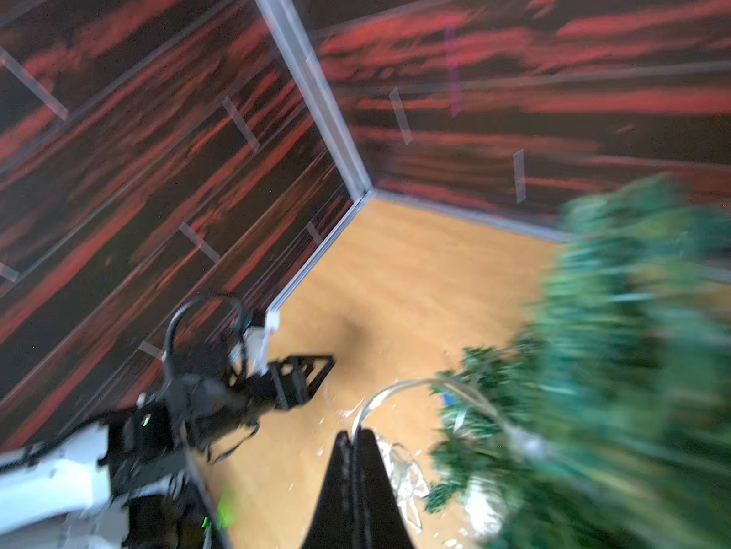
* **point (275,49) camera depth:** 65.1cm.
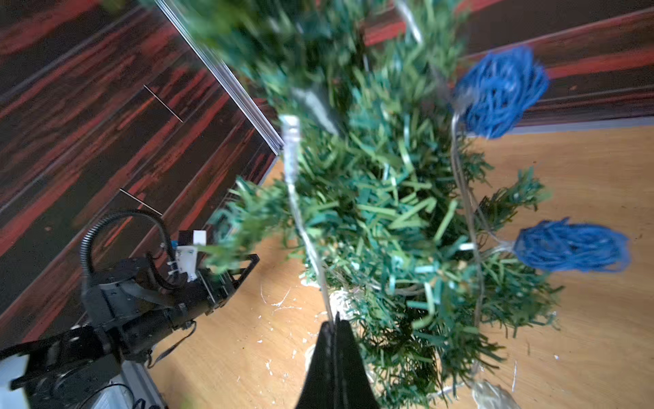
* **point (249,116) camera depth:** 83.1cm.
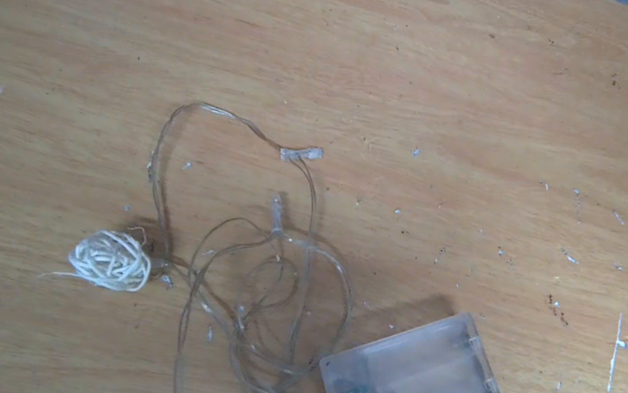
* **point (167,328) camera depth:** 20.8cm.
